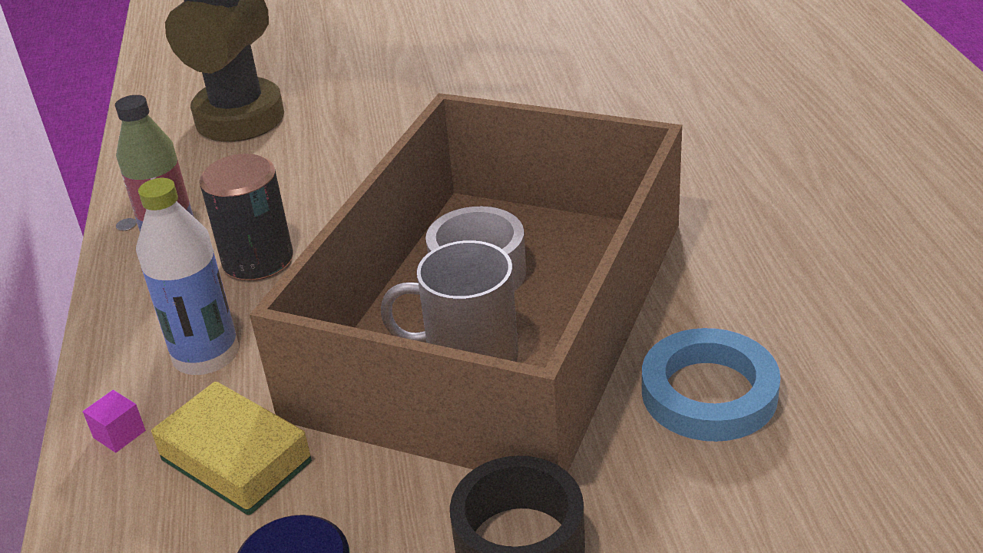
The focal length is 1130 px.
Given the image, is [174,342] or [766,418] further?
[174,342]

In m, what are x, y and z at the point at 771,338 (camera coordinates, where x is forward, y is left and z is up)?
(1.027, -0.254, -0.056)

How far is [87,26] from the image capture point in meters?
3.960

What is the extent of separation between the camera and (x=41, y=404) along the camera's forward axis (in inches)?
68.66

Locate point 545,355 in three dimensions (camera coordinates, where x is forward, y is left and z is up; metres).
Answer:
(1.026, -0.049, -0.071)

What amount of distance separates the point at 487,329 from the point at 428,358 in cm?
11.4

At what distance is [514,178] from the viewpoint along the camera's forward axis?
3.954 ft

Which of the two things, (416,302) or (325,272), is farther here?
(416,302)

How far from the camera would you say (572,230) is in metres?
1.178

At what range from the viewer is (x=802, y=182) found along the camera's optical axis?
1.223 metres

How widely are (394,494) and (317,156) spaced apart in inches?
21.51

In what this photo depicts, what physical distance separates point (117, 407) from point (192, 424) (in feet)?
0.254

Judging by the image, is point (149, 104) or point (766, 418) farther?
point (149, 104)

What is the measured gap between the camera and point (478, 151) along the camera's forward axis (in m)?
1.202

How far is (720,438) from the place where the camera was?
3.051ft

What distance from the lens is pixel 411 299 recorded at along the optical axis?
3.622 feet

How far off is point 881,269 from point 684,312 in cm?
20.1
